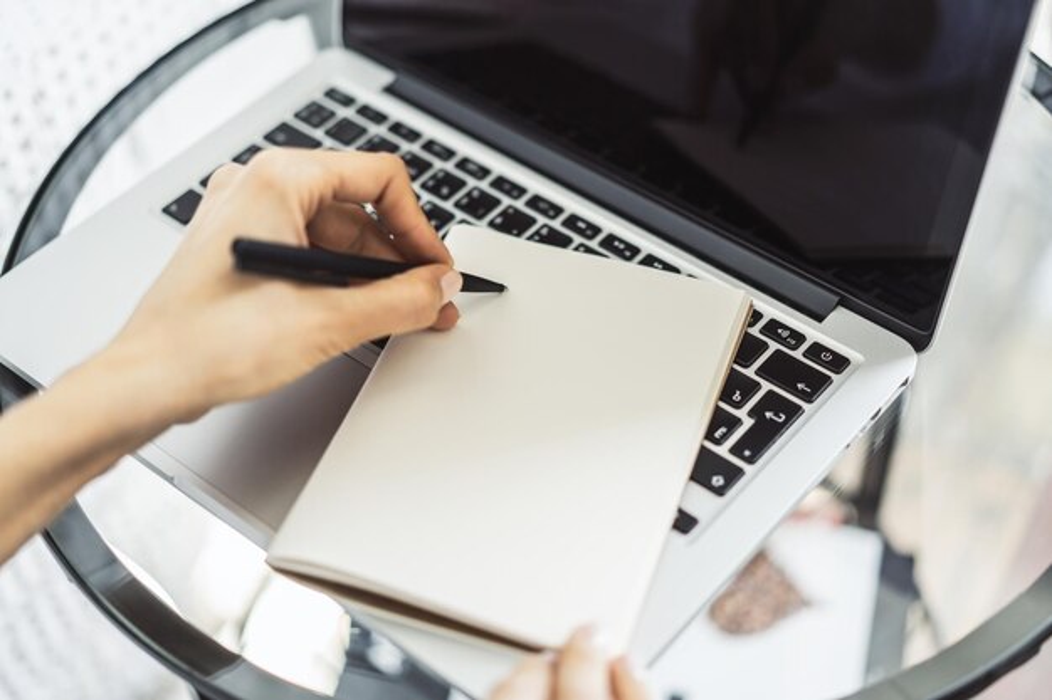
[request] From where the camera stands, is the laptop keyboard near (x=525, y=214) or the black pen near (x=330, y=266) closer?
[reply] black pen
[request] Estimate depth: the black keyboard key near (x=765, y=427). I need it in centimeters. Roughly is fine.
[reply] 69
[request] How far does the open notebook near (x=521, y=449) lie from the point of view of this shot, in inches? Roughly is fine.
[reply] 26
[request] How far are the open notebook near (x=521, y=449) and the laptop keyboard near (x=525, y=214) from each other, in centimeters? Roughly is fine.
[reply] 16
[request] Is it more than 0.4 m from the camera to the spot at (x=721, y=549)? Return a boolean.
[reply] True
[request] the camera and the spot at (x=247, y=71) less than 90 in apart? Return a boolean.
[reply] True
